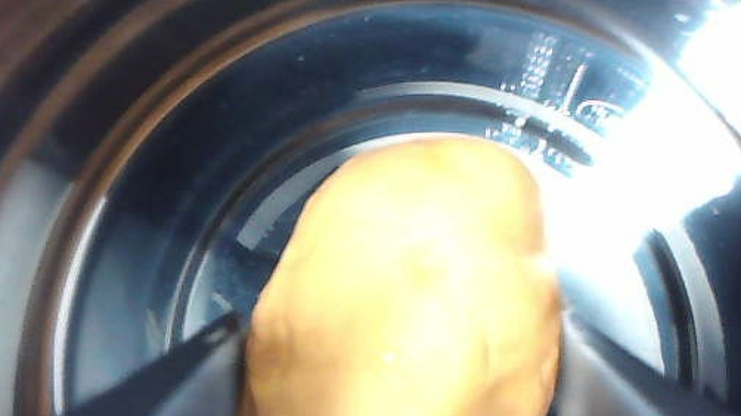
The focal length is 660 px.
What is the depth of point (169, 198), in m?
0.177
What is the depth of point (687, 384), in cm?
10.1
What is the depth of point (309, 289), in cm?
11.4
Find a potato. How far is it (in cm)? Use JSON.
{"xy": [403, 342], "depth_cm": 10.6}
